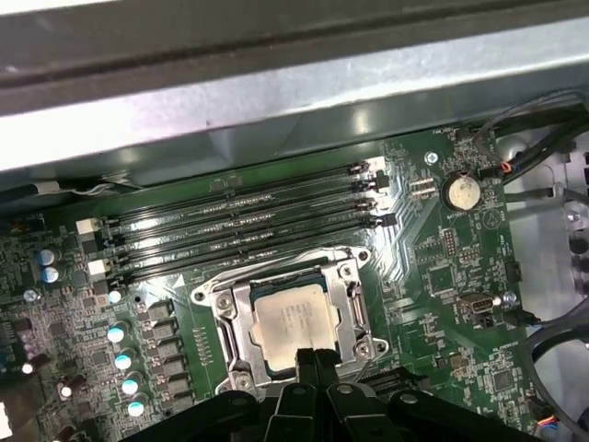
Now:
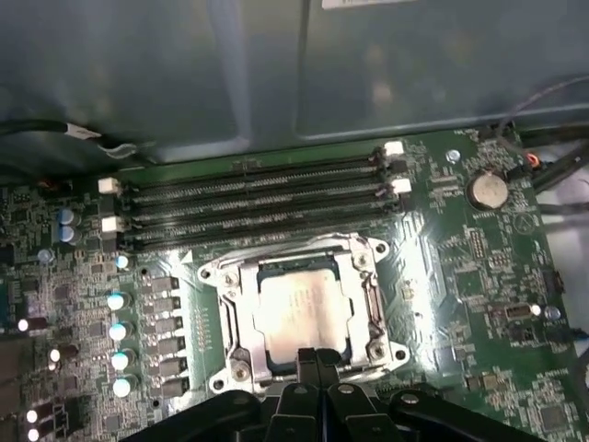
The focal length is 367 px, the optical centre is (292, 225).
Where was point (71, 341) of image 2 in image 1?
[76, 371]
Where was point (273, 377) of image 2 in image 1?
[272, 381]
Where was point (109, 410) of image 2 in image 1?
[126, 424]
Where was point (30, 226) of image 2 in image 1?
[7, 266]
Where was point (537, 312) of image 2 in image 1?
[497, 303]
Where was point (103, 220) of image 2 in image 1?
[89, 263]
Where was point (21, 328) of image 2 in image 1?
[26, 370]
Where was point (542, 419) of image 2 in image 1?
[494, 382]
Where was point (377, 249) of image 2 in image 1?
[360, 256]
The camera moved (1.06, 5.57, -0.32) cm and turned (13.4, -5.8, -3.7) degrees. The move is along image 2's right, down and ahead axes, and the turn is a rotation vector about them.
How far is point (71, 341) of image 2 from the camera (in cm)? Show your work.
Match in image 1: (76, 371)
Lens distortion: small
With the camera's turn undone = (76, 371) rotated by (-13.4, 5.8, 3.7) degrees = (88, 455)
Disparity in y = 455 - 341 = 114 px
Pixels from centre = 455 - 225 = 230 px
Depth = (focal length * move down - pixels from centre * move ahead) / disparity = (367 * 5.57 - 230 * (-0.32)) / 114 = (2044.19 - (-73.6)) / 114 = 2117.79 / 114 = 18.6 cm
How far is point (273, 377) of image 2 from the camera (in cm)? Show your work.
Match in image 1: (272, 381)
Lens distortion: small
With the camera's turn undone = (272, 381) rotated by (-13.4, 5.8, 3.7) degrees = (295, 495)
Disparity in y = 495 - 377 = 118 px
Pixels from centre = 495 - 225 = 270 px
Depth = (focal length * move down - pixels from centre * move ahead) / disparity = (367 * 5.57 - 270 * (-0.32)) / 118 = (2044.19 - (-86.4)) / 118 = 2130.59 / 118 = 18.1 cm
